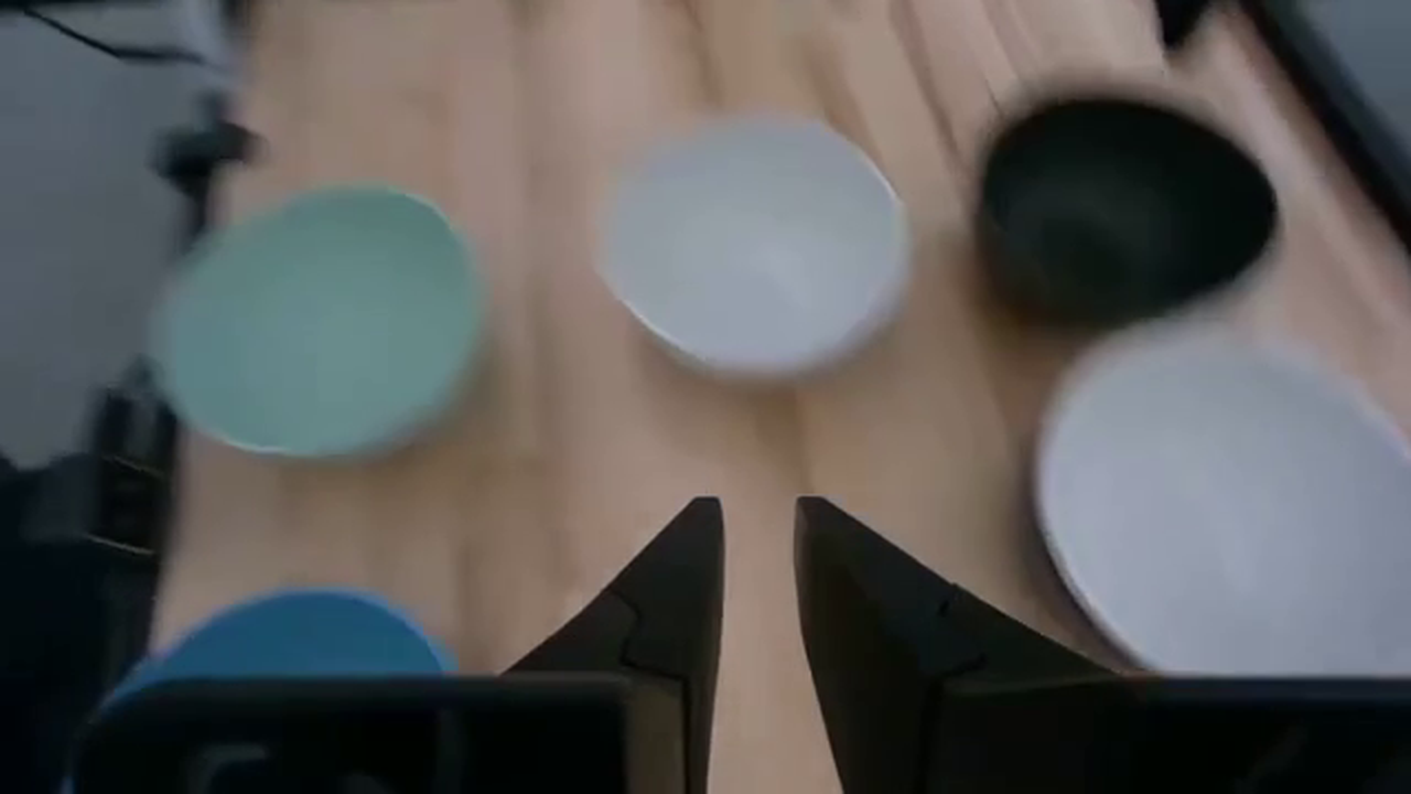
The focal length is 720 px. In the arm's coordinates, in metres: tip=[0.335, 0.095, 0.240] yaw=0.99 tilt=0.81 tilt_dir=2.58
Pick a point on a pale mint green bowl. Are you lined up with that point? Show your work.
Pale mint green bowl: pixel (316, 329)
Going straight down, the gripper lands at: (734, 676)
Error right in the picture: about -0.226 m
Error up in the picture: about 0.176 m
Picture right, in the arm's axes = (cos(yaw), sin(yaw)) = (cos(0.99), sin(0.99)) = (0.549, 0.836)
Picture up, in the arm's axes = (-sin(yaw), cos(yaw)) = (-0.836, 0.549)
Move = error right * picture right + error up * picture up = -0.226 * (0.549, 0.836) + 0.176 * (-0.836, 0.549) = (-0.271, -0.092) m
Target = tip + move = (0.335, 0.095) + (-0.271, -0.092) = (0.064, 0.003) m
Length of the move = sqrt((-0.271)^2 + (-0.092)^2) = 0.286 m
Lined up (within 0.02 m)? 0.286 >= 0.02, so no
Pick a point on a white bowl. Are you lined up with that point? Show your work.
White bowl: pixel (757, 252)
Going straight down, the gripper lands at: (734, 676)
Error right in the picture: about 0.017 m
Error up in the picture: about 0.226 m
Picture right, in the arm's axes = (cos(yaw), sin(yaw)) = (cos(0.99), sin(0.99)) = (0.549, 0.836)
Picture up, in the arm's axes = (-sin(yaw), cos(yaw)) = (-0.836, 0.549)
Move = error right * picture right + error up * picture up = 0.017 * (0.549, 0.836) + 0.226 * (-0.836, 0.549) = (-0.180, 0.138) m
Target = tip + move = (0.335, 0.095) + (-0.180, 0.138) = (0.155, 0.233) m
Length of the move = sqrt((-0.180)^2 + 0.138^2) = 0.227 m
Lined up (within 0.02 m)? 0.227 >= 0.02, so no
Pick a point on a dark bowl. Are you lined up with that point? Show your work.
Dark bowl: pixel (1129, 206)
Going straight down, the gripper lands at: (734, 676)
Error right in the picture: about 0.235 m
Error up in the picture: about 0.252 m
Picture right, in the arm's axes = (cos(yaw), sin(yaw)) = (cos(0.99), sin(0.99)) = (0.549, 0.836)
Picture up, in the arm's axes = (-sin(yaw), cos(yaw)) = (-0.836, 0.549)
Move = error right * picture right + error up * picture up = 0.235 * (0.549, 0.836) + 0.252 * (-0.836, 0.549) = (-0.082, 0.335) m
Target = tip + move = (0.335, 0.095) + (-0.082, 0.335) = (0.253, 0.430) m
Length of the move = sqrt((-0.082)^2 + 0.335^2) = 0.345 m
Lined up (within 0.02 m)? 0.345 >= 0.02, so no
